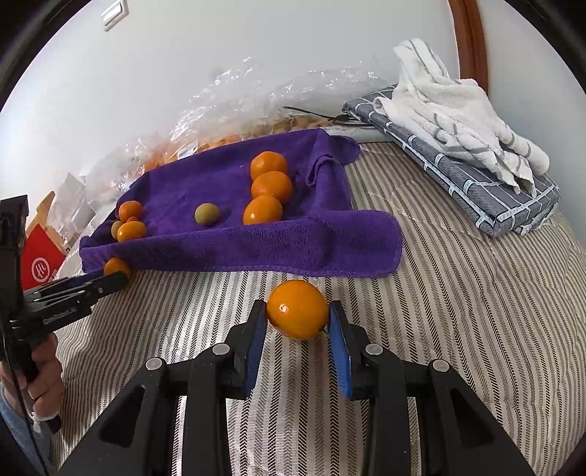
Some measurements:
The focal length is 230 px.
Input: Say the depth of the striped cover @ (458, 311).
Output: Around 113 millimetres.
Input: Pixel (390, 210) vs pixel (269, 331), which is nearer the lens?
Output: pixel (269, 331)
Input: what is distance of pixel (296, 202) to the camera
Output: Roughly 212 millimetres.
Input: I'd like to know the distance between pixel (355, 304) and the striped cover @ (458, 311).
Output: Somewhere around 70 millimetres.
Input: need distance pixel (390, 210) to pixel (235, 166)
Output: 230 millimetres
